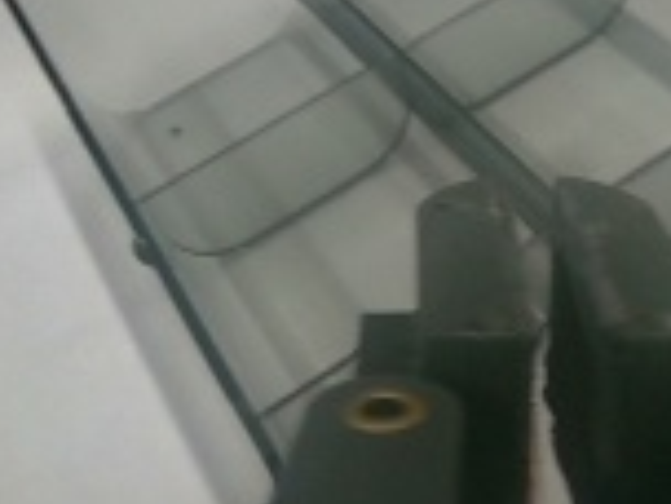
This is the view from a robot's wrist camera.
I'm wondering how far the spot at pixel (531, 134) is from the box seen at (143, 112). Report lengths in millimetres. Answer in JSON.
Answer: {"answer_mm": 97}
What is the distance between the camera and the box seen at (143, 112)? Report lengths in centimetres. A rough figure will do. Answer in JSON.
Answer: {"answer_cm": 24}
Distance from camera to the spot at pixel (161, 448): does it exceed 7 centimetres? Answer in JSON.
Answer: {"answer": true}
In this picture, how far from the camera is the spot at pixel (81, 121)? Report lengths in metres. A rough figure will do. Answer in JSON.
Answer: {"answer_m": 0.17}
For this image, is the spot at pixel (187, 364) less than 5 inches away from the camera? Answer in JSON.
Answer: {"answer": false}
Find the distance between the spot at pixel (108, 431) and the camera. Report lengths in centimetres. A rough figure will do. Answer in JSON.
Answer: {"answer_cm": 19}
